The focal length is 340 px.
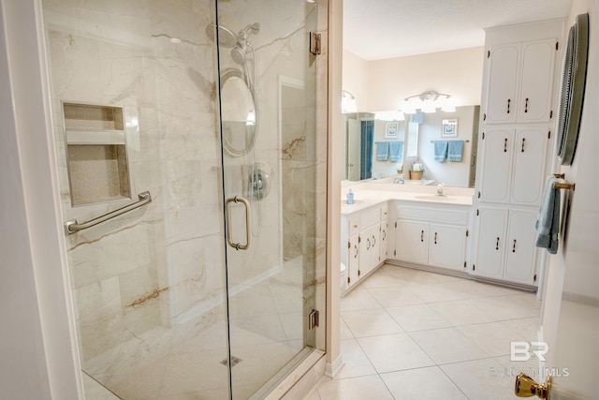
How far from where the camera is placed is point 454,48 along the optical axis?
381cm

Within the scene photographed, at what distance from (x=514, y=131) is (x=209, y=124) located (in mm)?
2818

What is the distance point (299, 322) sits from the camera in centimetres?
215

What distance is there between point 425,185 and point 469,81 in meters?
1.28

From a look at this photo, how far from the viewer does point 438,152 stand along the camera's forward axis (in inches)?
161

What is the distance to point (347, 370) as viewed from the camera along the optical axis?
222cm

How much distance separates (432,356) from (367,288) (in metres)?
1.18

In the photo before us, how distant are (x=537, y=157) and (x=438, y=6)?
5.47ft

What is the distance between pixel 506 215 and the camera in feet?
11.0

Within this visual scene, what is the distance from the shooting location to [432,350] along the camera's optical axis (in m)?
2.42

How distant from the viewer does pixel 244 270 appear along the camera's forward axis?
209 centimetres

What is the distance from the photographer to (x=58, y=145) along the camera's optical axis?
1.70 meters

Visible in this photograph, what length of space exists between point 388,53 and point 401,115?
0.75 m

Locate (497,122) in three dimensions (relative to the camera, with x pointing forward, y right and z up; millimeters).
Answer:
(3299, 1923, 755)

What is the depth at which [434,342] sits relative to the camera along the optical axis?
2.52 m

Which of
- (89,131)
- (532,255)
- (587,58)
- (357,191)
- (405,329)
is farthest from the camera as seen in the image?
(357,191)

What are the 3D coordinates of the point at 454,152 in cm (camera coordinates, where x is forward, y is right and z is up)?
(399, 182, 56)

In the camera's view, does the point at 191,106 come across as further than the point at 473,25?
No

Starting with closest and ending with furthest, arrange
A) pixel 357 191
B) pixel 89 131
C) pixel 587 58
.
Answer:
pixel 587 58 < pixel 89 131 < pixel 357 191

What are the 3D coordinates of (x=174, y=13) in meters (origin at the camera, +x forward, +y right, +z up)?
(2.16, -0.80, 1.19)

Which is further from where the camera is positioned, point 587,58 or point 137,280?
point 137,280

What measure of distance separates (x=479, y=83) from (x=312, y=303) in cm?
322
